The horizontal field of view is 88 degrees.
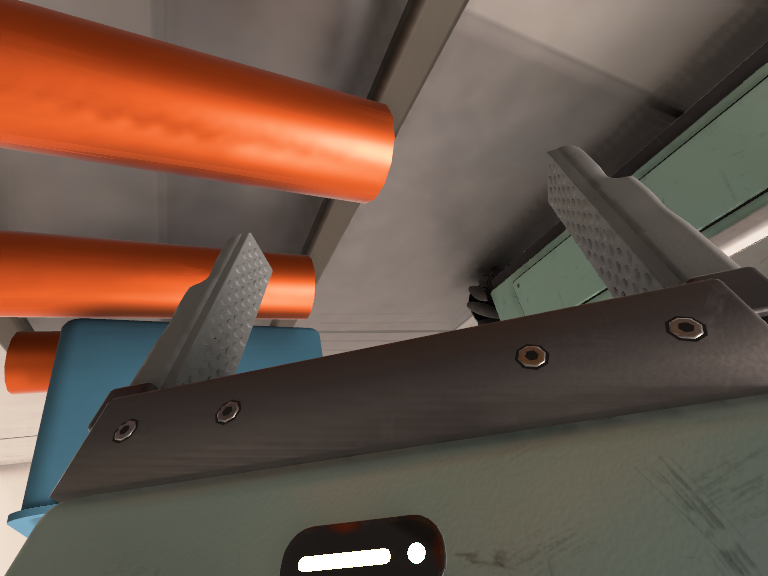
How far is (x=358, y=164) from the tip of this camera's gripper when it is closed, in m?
0.078

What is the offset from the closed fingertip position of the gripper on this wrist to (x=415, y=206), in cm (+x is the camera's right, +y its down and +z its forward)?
(3.0, -6.2, 28.2)

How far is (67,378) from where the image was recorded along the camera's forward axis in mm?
264

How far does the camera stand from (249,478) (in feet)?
0.185

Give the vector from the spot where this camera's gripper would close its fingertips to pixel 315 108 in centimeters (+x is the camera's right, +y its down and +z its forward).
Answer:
(-3.9, -6.4, 5.0)

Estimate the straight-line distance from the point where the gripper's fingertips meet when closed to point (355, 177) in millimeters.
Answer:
80

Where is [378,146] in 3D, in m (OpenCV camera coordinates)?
(-0.003, -0.077, 0.216)

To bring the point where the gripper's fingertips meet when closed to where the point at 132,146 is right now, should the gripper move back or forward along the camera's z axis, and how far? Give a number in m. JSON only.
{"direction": "forward", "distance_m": 0.026}

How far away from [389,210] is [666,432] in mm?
398

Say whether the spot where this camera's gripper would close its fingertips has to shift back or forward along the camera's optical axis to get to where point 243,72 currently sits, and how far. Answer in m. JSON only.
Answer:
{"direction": "forward", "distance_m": 0.038}

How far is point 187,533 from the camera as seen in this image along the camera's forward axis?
5.2 centimetres

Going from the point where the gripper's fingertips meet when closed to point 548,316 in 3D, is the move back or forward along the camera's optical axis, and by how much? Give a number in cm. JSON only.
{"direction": "back", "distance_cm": 8.7}

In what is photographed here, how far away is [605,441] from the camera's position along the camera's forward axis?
0.046m

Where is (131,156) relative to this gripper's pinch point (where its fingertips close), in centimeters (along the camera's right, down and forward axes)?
(-12.0, -3.3, 3.1)

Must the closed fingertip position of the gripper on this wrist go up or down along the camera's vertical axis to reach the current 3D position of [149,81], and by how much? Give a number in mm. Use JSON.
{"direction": "up", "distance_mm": 60}

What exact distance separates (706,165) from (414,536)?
386mm

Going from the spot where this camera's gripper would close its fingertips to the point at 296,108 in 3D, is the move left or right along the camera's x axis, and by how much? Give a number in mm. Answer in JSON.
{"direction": "left", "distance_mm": 47}

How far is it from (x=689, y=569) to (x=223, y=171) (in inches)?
8.37

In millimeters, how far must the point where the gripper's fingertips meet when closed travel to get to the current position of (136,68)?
126

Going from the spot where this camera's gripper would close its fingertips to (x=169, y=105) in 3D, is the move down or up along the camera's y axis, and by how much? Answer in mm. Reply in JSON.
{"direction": "up", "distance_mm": 52}
